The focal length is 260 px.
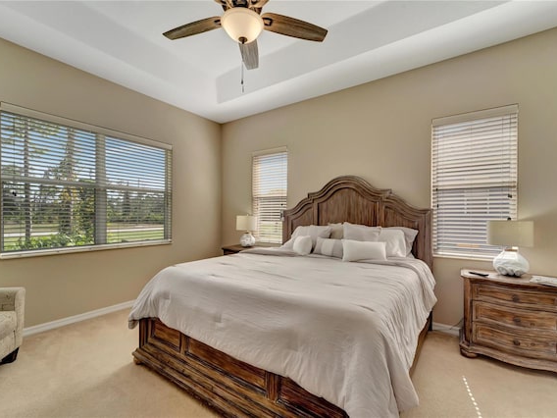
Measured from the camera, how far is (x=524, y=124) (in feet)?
8.23

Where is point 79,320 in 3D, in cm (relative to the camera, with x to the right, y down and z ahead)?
(-235, 132, 321)

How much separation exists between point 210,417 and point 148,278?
2.76 meters

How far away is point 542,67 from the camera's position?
243 cm

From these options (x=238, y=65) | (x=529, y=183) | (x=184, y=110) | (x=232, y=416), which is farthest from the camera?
(x=184, y=110)

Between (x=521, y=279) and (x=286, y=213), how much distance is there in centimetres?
278

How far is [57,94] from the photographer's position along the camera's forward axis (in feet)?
10.1

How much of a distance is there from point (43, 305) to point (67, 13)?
3.01 meters

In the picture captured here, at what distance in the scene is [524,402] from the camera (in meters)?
1.75

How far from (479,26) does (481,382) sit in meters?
3.05

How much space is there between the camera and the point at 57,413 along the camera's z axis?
1732 mm

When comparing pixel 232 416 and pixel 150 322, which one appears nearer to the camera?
pixel 232 416

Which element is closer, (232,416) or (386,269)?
(232,416)

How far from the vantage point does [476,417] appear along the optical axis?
1.63 m

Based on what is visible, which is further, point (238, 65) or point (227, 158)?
point (227, 158)

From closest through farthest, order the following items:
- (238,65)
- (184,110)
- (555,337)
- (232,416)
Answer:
1. (232,416)
2. (555,337)
3. (238,65)
4. (184,110)

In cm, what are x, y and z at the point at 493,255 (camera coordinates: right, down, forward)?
(222, 48, 265)

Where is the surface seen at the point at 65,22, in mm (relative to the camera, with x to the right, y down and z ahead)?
(-2058, -1807, 2621)

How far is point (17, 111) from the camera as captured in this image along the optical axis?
2804 mm

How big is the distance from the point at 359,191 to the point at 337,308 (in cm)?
229

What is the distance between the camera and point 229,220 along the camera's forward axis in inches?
199

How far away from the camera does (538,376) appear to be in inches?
79.8

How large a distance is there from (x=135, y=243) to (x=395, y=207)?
3546 mm
